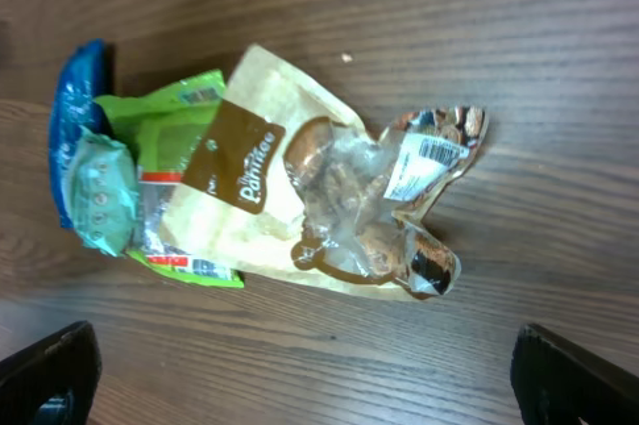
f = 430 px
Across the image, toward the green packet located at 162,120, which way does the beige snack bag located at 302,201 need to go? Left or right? left
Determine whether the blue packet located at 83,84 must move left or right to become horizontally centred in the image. right
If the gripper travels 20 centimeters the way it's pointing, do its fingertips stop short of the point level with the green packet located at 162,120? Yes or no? yes
